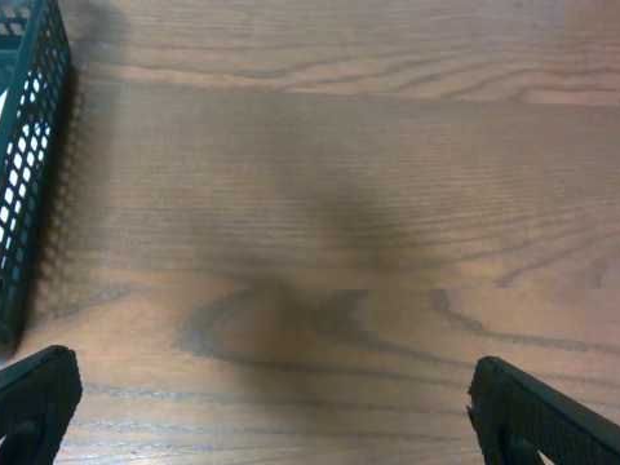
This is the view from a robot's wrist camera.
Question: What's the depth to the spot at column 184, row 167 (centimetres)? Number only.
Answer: 31.7

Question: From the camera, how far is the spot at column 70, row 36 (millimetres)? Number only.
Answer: 356

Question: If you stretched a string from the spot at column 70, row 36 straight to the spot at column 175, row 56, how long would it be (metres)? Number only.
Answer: 0.097

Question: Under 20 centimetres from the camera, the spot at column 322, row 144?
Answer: no

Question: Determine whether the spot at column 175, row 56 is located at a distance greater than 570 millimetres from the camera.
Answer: no

